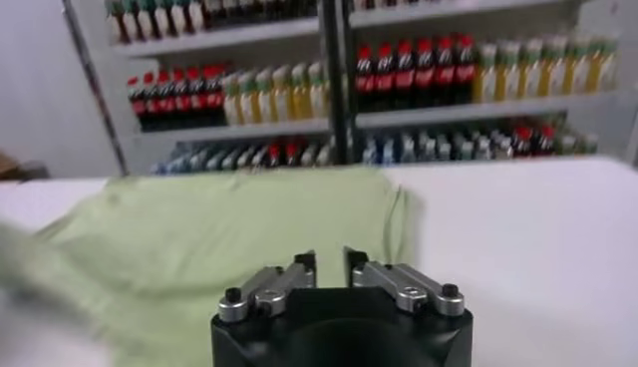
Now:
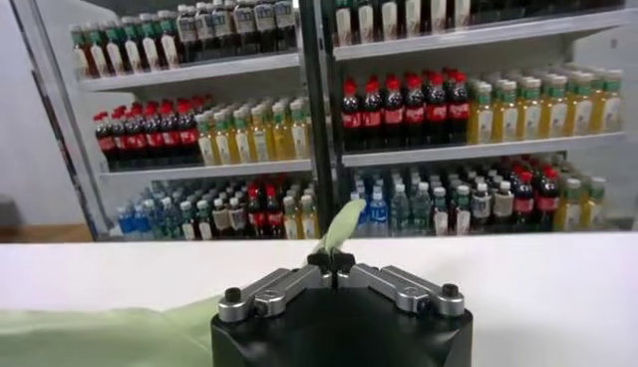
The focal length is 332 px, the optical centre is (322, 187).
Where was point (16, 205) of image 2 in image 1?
[47, 171]
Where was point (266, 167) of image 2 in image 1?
[286, 128]
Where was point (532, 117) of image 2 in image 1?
[533, 78]
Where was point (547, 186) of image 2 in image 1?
[545, 143]
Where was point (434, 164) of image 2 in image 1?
[440, 125]
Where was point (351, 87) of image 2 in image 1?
[365, 52]
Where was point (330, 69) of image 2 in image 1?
[346, 35]
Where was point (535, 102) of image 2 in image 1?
[537, 64]
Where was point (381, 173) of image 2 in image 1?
[391, 133]
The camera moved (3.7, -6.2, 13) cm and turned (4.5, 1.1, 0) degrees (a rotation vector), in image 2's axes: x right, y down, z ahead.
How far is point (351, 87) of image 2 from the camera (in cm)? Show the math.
Match in image 1: (365, 52)
Lens distortion: small
Without the rotation = (365, 52) rotated by (-4.5, -1.1, 0) degrees = (357, 82)
Disparity in x = 357 - 351 = 6 px, too small to triangulate
Depth by eye: about 114.0 cm
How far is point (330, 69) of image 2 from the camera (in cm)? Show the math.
Match in image 1: (346, 35)
Lens distortion: small
Without the rotation = (346, 35) rotated by (-4.5, -1.1, 0) degrees = (339, 66)
Disparity in x = 339 - 330 = 9 px, too small to triangulate
Depth by eye: about 107.2 cm
